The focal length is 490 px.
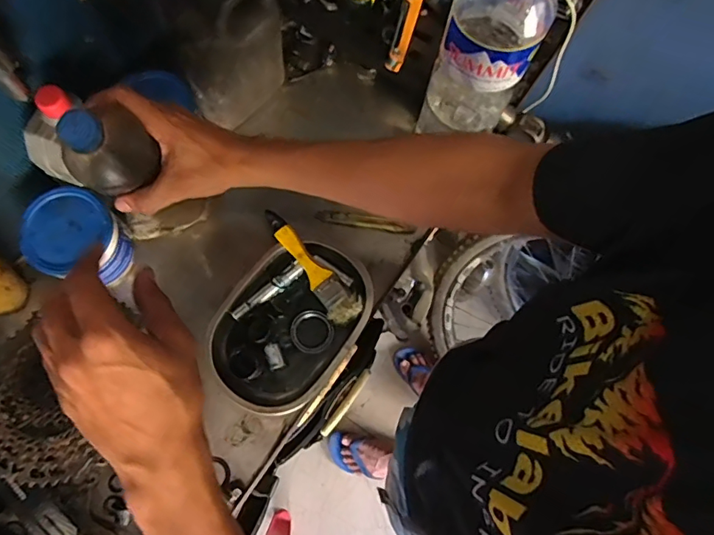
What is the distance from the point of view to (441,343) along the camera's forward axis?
133.9 cm

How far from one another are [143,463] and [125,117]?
292mm

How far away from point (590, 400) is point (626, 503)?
0.061 meters

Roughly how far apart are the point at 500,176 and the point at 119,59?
0.488 m

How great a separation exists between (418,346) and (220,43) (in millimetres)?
1047

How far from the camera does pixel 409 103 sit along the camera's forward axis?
0.690 m

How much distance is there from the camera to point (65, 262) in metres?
0.512

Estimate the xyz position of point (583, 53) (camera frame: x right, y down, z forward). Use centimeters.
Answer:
(40.1, -38.3, 91.1)

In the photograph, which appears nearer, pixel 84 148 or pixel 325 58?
pixel 84 148

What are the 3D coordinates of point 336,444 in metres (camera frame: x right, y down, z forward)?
(-0.060, 0.488, 1.341)

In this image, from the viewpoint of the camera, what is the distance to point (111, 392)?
10.71 inches

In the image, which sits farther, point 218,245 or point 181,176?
point 218,245

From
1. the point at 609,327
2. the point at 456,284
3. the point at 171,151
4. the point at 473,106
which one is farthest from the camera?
the point at 456,284

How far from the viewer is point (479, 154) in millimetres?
392

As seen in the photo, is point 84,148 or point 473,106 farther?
point 473,106

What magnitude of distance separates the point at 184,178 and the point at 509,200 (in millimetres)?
280

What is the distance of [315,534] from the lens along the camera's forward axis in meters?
1.290

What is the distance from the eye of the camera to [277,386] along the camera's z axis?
575 mm

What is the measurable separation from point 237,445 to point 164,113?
376mm

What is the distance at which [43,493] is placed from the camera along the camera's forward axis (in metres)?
0.511

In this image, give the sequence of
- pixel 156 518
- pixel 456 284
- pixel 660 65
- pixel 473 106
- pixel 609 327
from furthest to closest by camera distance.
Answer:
pixel 456 284
pixel 660 65
pixel 473 106
pixel 609 327
pixel 156 518

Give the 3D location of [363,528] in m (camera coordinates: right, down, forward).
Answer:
(0.015, 0.695, 1.300)

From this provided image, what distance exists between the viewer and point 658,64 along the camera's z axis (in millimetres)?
860
